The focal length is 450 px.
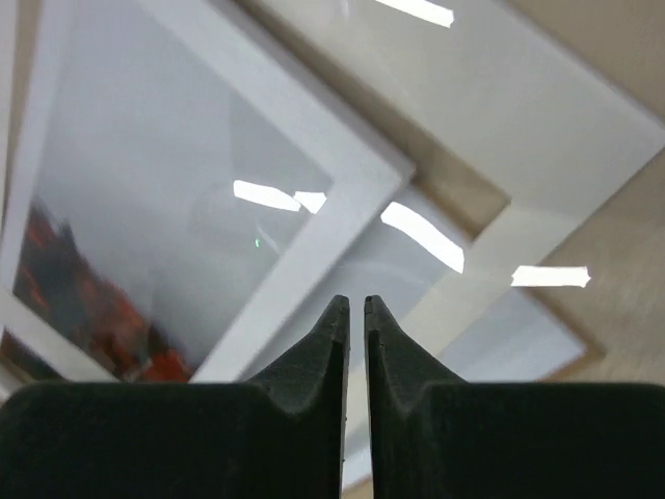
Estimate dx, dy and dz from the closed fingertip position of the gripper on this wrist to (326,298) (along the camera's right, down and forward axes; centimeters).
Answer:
(-1.1, 0.8, 8.7)

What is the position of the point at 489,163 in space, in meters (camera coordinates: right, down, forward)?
(0.060, -0.033, 0.169)

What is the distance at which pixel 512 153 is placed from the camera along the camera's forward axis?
0.16 metres

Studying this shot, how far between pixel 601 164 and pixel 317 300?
146 millimetres

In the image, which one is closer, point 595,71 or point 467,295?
point 595,71

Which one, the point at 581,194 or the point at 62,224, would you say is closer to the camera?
the point at 581,194

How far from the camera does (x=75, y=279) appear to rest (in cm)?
33.3

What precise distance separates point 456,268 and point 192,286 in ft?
0.53

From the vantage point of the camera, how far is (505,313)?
195 mm

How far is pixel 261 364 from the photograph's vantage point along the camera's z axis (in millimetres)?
284

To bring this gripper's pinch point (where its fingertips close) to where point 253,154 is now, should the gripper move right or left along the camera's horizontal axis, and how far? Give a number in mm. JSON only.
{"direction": "left", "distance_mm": 46}

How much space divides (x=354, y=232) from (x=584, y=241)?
97mm

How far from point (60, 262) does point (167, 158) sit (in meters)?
0.15

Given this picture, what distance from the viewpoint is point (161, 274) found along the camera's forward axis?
0.29 meters

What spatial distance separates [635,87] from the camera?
14.0 centimetres

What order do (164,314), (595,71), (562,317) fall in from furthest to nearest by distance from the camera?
(164,314) → (562,317) → (595,71)

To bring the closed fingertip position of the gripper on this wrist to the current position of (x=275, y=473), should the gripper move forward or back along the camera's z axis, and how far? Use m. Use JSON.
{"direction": "back", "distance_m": 0.113}

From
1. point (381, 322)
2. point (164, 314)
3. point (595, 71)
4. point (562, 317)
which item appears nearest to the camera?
point (381, 322)

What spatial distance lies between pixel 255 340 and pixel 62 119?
16.7 centimetres

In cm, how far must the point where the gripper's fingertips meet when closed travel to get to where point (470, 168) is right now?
7.2

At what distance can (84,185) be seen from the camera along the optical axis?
28.3cm

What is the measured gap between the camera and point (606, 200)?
0.16m

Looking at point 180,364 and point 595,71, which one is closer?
point 595,71

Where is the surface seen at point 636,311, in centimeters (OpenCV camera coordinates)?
(12.0, 2.4, 17.0)

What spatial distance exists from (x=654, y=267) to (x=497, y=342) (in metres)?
0.07

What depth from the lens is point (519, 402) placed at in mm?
32

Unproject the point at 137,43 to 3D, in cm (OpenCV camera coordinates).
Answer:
(-9.2, -9.8, 22.0)
